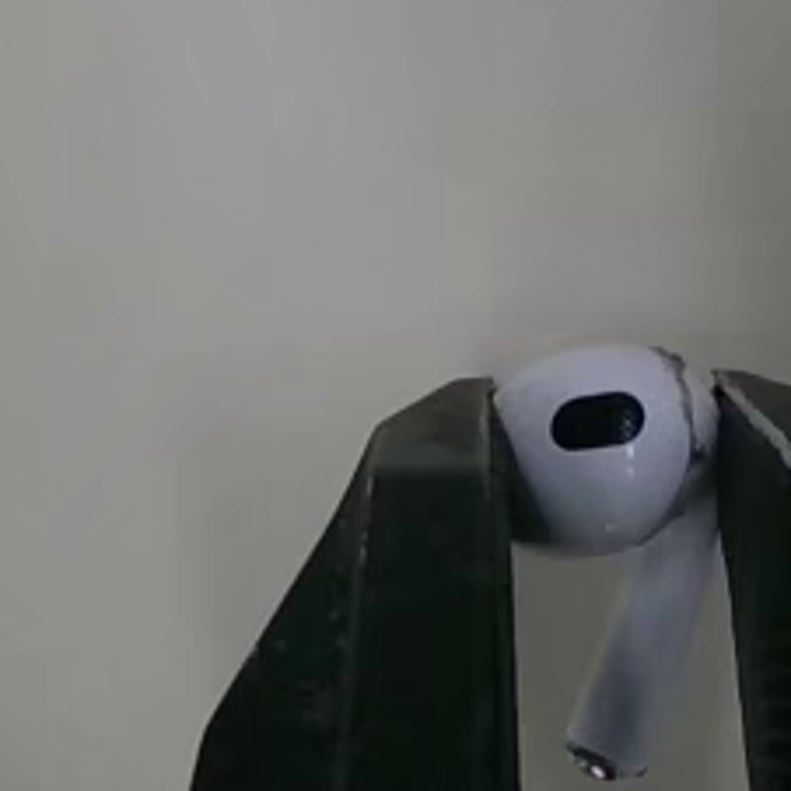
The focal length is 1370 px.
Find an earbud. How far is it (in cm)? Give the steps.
Location: (614, 425)
Endpoints: (594, 347), (667, 703)
Size in pixels = sqrt((667 - 594)^2 + (703 - 347)^2) = 363 px
True size ≈ 2.6 cm
Distance = focal length * true size / size in pixels = 1370 * 2.6 / 363 = 9.8 cm
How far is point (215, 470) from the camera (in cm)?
11.4
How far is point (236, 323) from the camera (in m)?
0.111
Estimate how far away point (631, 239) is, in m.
0.107
